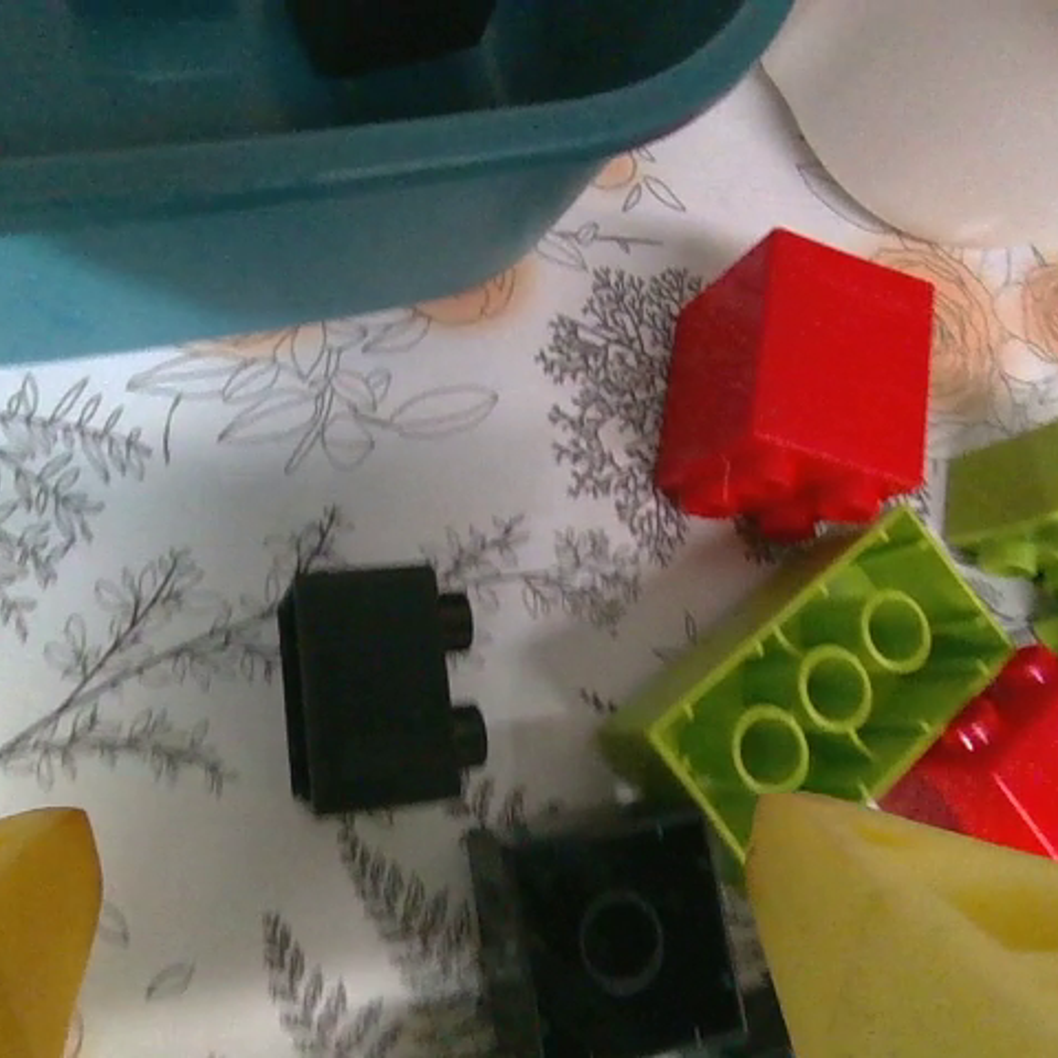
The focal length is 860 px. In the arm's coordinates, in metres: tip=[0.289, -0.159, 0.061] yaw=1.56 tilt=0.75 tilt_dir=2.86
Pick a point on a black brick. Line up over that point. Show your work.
Black brick: at (373, 684)
Where the gripper would land: (352, 820)
Offset right in the image ≈ -0.003 m
Offset up in the image ≈ 0.019 m
Image right, in the arm's axes = (cos(yaw), sin(yaw)) = (cos(1.56), sin(1.56)) = (0.011, 1.000)
Image up, in the arm's axes = (-sin(yaw), cos(yaw)) = (-1.000, 0.011)
Move = offset right * image right + offset up * image up = -0.003 * (0.011, 1.000) + 0.019 * (-1.000, 0.011) = (-0.019, -0.003) m
Target = tip + move = (0.289, -0.159) + (-0.019, -0.003) = (0.270, -0.162) m
Length of the move = sqrt((-0.019)^2 + (-0.003)^2) = 0.019 m
Already lined up (within 0.02 m)? 0.019 < 0.02, so yes
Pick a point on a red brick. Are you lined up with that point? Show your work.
Red brick: at (796, 380)
Where the gripper would land: (352, 820)
Offset right in the image ≈ 0.064 m
Offset up in the image ≈ 0.067 m
Image right, in the arm's axes = (cos(yaw), sin(yaw)) = (cos(1.56), sin(1.56)) = (0.011, 1.000)
Image up, in the arm's axes = (-sin(yaw), cos(yaw)) = (-1.000, 0.011)
Move = offset right * image right + offset up * image up = 0.064 * (0.011, 1.000) + 0.067 * (-1.000, 0.011) = (-0.066, 0.065) m
Target = tip + move = (0.289, -0.159) + (-0.066, 0.065) = (0.223, -0.094) m
Length of the move = sqrt((-0.066)^2 + 0.065^2) = 0.093 m
Lined up (within 0.02 m)? 0.093 >= 0.02, so no
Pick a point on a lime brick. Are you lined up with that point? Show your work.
Lime brick: at (807, 695)
Where the gripper would land: (352, 820)
Offset right in the image ≈ 0.068 m
Offset up in the image ≈ 0.018 m
Image right, in the arm's axes = (cos(yaw), sin(yaw)) = (cos(1.56), sin(1.56)) = (0.011, 1.000)
Image up, in the arm's axes = (-sin(yaw), cos(yaw)) = (-1.000, 0.011)
Move = offset right * image right + offset up * image up = 0.068 * (0.011, 1.000) + 0.018 * (-1.000, 0.011) = (-0.017, 0.068) m
Target = tip + move = (0.289, -0.159) + (-0.017, 0.068) = (0.272, -0.091) m
Length of the move = sqrt((-0.017)^2 + 0.068^2) = 0.070 m
Lined up (within 0.02 m)? 0.070 >= 0.02, so no
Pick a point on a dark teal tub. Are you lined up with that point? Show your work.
Dark teal tub: at (201, 199)
Where the gripper would land: (352, 820)
Offset right in the image ≈ -0.027 m
Offset up in the image ≈ 0.062 m
Image right, in the arm's axes = (cos(yaw), sin(yaw)) = (cos(1.56), sin(1.56)) = (0.011, 1.000)
Image up, in the arm's axes = (-sin(yaw), cos(yaw)) = (-1.000, 0.011)
Move = offset right * image right + offset up * image up = -0.027 * (0.011, 1.000) + 0.062 * (-1.000, 0.011) = (-0.062, -0.026) m
Target = tip + move = (0.289, -0.159) + (-0.062, -0.026) = (0.227, -0.185) m
Length of the move = sqrt((-0.062)^2 + (-0.026)^2) = 0.067 m
Lined up (within 0.02 m)? 0.067 >= 0.02, so no
